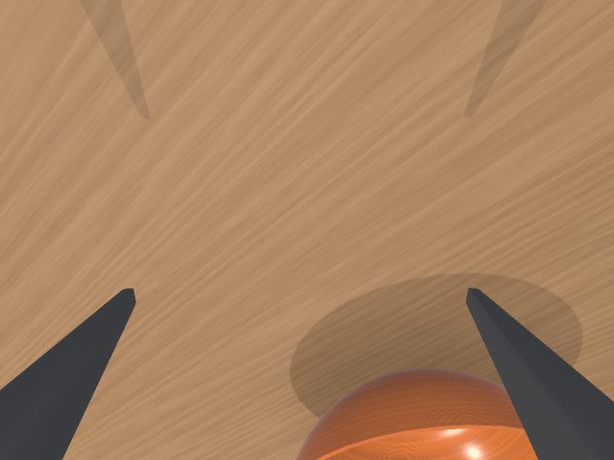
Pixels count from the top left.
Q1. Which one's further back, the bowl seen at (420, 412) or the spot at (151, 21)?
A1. The farther one is the bowl seen at (420, 412).

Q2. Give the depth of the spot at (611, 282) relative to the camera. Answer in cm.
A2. 20.1cm, roughly.

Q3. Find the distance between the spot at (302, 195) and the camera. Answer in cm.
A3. About 16.6cm.

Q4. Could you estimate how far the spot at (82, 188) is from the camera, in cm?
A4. I'd estimate 16.3cm.

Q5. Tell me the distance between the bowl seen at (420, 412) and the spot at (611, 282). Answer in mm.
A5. Somewhere around 107mm.

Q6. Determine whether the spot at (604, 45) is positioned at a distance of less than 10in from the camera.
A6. yes

